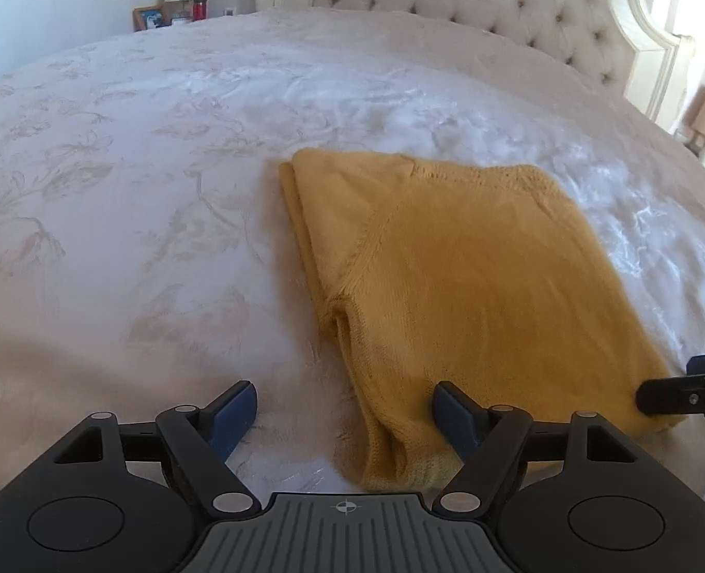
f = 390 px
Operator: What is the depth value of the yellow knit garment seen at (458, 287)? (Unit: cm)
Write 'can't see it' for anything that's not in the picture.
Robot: roughly 17.7 centimetres
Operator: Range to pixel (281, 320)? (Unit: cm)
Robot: roughly 17.2 centimetres
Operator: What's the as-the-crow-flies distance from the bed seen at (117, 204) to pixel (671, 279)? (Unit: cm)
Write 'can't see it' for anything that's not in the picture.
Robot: roughly 47.2 centimetres
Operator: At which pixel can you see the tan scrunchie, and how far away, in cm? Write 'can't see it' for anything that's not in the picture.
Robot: can't see it
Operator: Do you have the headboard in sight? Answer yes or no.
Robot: yes
